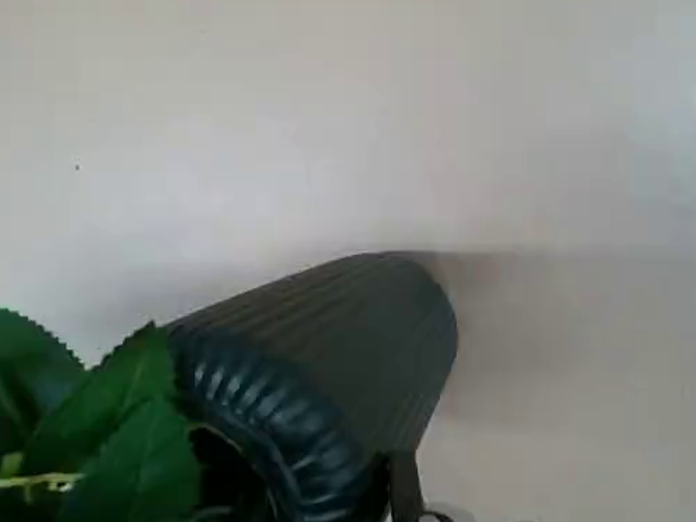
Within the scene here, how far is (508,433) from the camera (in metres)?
0.304

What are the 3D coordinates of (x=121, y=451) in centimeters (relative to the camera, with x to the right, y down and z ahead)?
(-4.7, 3.9, 11.1)

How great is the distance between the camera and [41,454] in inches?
4.48

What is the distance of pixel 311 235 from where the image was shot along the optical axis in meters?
0.334

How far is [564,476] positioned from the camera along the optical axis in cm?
29.5

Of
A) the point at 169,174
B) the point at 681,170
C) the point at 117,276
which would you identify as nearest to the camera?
the point at 681,170

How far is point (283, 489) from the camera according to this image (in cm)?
13.0

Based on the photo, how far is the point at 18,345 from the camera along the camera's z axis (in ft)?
0.406

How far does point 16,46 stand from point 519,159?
36.4cm

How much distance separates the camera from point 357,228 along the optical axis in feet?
1.059

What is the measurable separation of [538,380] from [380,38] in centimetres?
21.0

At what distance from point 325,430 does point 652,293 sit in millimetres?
215

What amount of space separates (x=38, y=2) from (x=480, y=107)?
319 mm

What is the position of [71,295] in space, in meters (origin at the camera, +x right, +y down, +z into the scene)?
(-0.210, 0.027, 0.415)

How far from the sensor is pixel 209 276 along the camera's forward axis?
36.6 centimetres

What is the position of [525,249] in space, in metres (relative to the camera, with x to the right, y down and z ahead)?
(0.096, -0.006, 0.288)

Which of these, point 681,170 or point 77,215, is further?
point 77,215

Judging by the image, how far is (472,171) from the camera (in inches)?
11.57

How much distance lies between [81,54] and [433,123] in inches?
9.96

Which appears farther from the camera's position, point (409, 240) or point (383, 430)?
point (409, 240)

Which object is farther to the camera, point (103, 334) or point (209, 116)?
point (103, 334)

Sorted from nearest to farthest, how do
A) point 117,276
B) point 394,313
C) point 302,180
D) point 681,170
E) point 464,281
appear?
point 394,313 → point 681,170 → point 464,281 → point 302,180 → point 117,276

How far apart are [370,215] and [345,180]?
2.6cm
